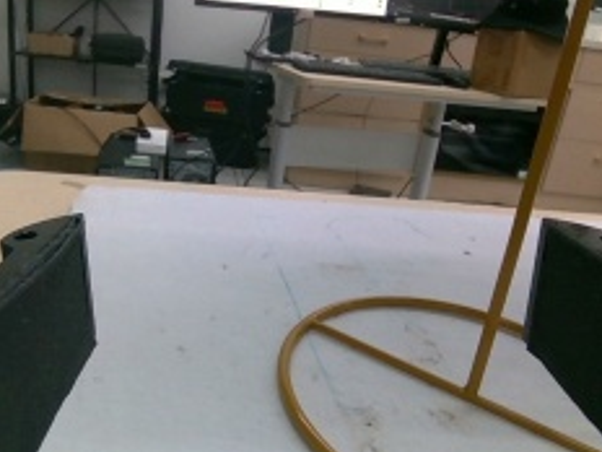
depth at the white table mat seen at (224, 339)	26.4 centimeters
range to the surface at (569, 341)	9.9 centimeters
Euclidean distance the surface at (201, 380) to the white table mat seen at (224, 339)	3.4 centimeters
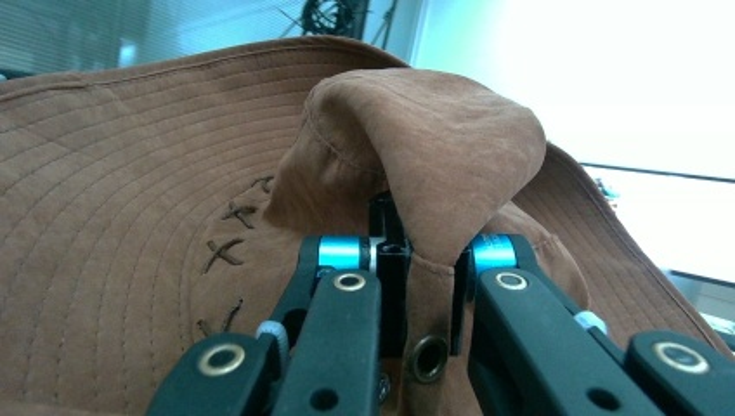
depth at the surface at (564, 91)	256.7 centimeters
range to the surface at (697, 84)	193.0 centimeters
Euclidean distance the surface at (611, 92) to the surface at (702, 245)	133.1 centimeters
